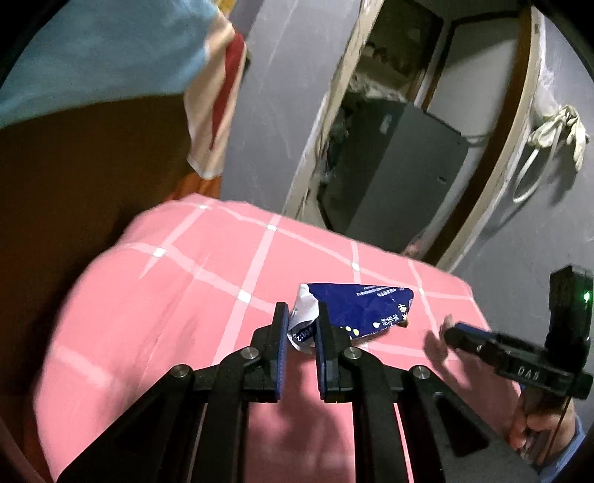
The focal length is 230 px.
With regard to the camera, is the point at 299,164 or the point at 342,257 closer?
the point at 342,257

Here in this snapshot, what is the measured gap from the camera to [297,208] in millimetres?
674

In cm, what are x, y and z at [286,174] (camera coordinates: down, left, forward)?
(-20.6, 3.2, 59.7)

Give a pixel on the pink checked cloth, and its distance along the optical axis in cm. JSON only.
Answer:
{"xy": [208, 282], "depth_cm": 15.4}

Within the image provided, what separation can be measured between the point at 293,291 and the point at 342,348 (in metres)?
0.11

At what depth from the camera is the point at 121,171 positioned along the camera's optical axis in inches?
5.71

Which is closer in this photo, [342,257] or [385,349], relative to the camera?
[385,349]

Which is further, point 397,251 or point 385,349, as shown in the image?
point 397,251

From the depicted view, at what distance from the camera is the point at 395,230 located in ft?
3.82

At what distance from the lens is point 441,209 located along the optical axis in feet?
3.54

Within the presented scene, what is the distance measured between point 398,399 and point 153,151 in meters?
0.28

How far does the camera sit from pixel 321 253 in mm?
251

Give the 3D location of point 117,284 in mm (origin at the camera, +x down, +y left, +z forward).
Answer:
(22, 115, 110)

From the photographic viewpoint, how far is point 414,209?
42.77 inches

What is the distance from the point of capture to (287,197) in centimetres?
64.4

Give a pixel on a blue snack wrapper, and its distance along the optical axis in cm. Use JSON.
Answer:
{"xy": [356, 310], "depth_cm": 13.9}

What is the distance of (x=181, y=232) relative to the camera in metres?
0.17

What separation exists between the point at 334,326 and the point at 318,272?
0.13 meters

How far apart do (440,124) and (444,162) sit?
209mm
